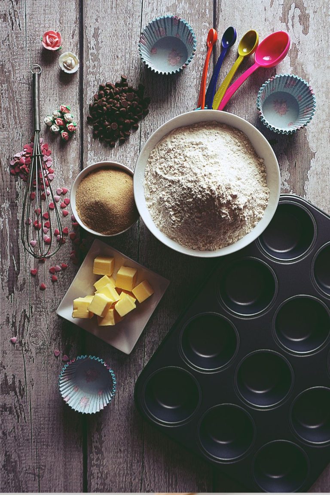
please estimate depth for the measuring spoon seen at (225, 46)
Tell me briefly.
66.1 centimeters, roughly.
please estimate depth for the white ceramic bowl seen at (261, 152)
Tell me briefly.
It's 62.0 centimeters away.
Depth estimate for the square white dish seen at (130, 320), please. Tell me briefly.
Close to 65.1 centimeters.
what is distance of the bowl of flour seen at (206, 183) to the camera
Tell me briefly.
That's 57.7 centimeters.
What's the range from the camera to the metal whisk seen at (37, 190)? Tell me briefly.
Maybe 64.7 centimeters.
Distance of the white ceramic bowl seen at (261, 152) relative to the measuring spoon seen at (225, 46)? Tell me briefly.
It comes to 14.8 centimeters.
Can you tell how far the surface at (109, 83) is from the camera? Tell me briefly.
The depth is 66.6 centimeters.
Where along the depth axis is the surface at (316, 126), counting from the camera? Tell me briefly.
67.4 centimeters or so.
